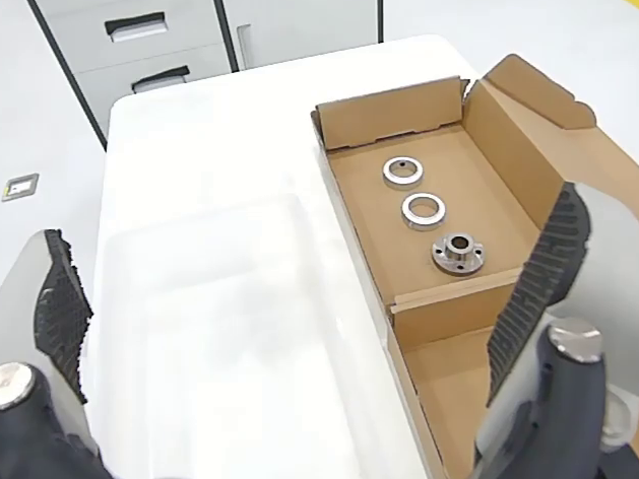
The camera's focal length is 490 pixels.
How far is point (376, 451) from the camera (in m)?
0.404
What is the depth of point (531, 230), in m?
0.549
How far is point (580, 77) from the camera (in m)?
1.892
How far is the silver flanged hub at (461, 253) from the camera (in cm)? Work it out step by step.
Actual span: about 5.6 cm
Edges: (432, 253), (484, 253)
Apparent span = 484 - 432 = 52 px
Distance from the camera = focal length * actual span / apparent span = 490 * 5.6 / 52 = 52.8 cm
